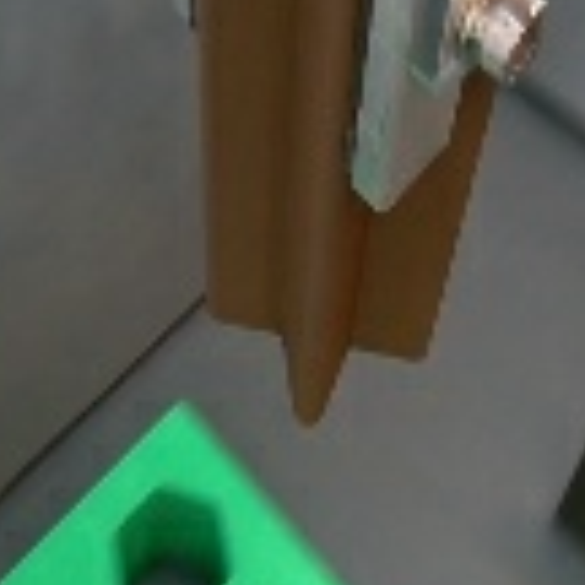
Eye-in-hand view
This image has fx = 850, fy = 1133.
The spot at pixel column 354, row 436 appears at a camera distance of 47.6 centimeters.
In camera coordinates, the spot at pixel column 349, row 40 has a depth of 12.9 centimeters.
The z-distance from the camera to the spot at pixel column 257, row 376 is 49.0 centimeters.
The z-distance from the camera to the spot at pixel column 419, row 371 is 50.2 centimeters.
